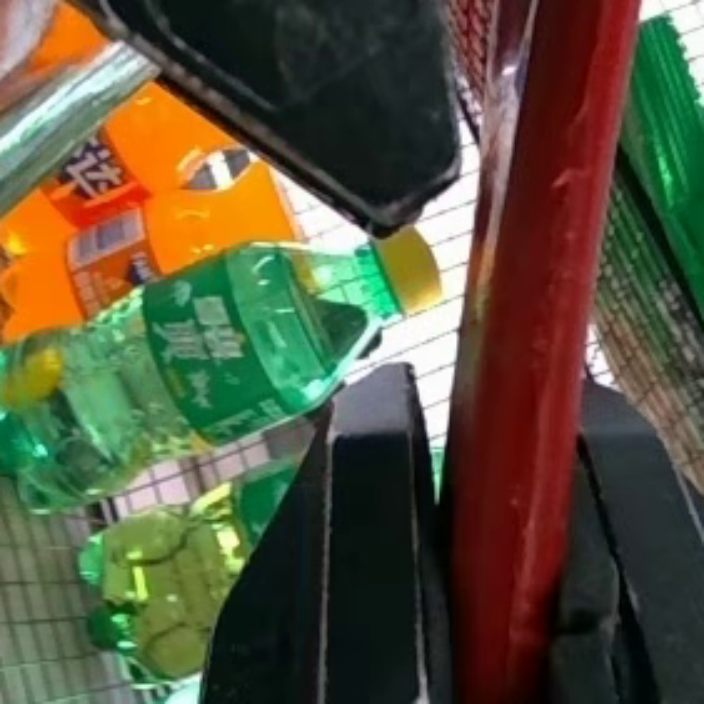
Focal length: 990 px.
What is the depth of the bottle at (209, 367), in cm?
32.2
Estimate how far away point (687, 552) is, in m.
0.067
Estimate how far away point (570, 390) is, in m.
0.064
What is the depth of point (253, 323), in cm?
31.1
